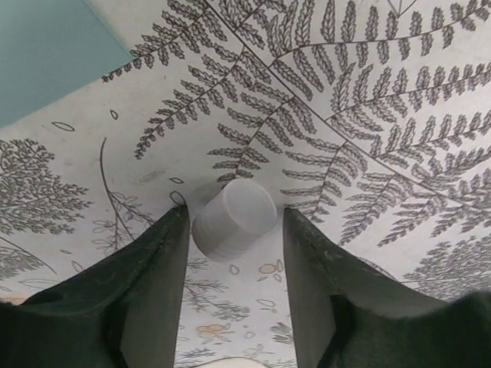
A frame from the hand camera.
How far laterally do the gripper fingers have to travel to be aligned with the small white cap? In metres, please.
From here, 0.001 m right.
